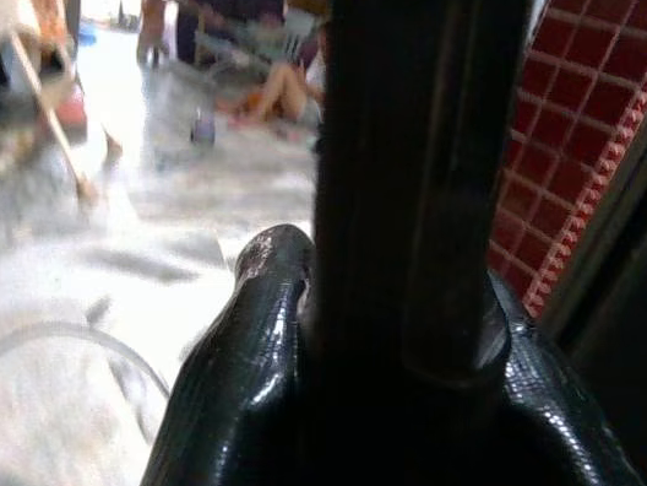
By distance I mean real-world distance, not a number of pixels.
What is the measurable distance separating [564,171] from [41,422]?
1.066 meters

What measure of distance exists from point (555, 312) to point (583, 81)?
12.51 inches

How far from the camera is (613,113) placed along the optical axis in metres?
0.563

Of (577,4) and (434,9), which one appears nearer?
(434,9)

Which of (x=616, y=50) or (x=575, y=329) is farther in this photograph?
(x=575, y=329)

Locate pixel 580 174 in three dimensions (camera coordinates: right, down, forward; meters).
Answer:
(0.312, -0.083, 0.601)

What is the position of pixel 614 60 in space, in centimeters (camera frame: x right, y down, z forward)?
(32.8, -20.5, 55.4)

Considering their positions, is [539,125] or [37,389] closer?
[539,125]

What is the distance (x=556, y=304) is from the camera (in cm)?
69.1

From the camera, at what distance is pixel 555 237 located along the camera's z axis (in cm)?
63.5

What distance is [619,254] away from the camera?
0.674m

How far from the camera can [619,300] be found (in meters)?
0.705

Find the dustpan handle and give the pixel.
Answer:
(418,142)

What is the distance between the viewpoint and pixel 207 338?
6.7cm

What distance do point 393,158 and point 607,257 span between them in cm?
72.0

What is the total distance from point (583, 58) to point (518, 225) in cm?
22.0

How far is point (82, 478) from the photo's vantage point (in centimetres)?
96.4

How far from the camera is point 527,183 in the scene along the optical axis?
2.167 feet
